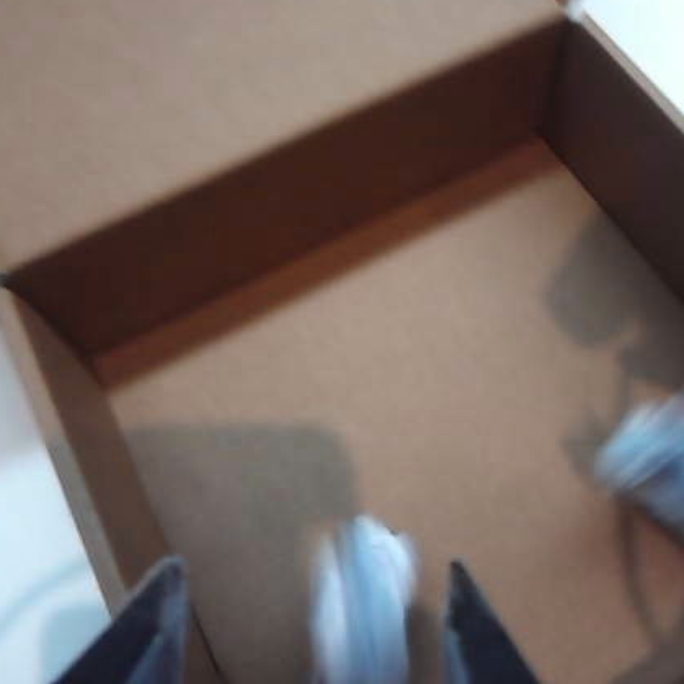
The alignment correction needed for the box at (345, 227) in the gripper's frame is 0.8 centimetres to the left and 3.6 centimetres down.
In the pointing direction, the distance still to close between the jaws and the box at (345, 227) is 19.6 centimetres.
